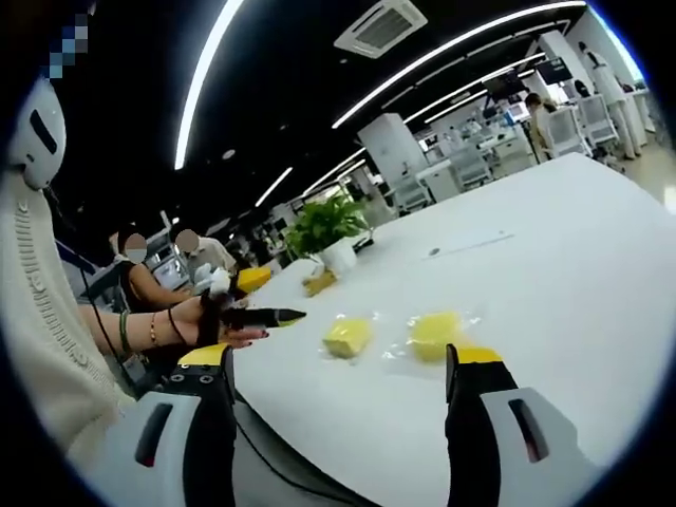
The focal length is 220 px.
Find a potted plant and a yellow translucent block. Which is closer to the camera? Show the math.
Potted plant: at (320, 231), depth ≈ 84.4 cm
Yellow translucent block: at (435, 330), depth ≈ 29.0 cm
Comparison: 29.0 < 84.4
Answer: yellow translucent block
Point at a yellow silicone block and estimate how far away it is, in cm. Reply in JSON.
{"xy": [351, 335], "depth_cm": 40.9}
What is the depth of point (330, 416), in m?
0.279
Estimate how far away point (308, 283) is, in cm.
88.8
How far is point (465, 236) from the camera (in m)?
0.584
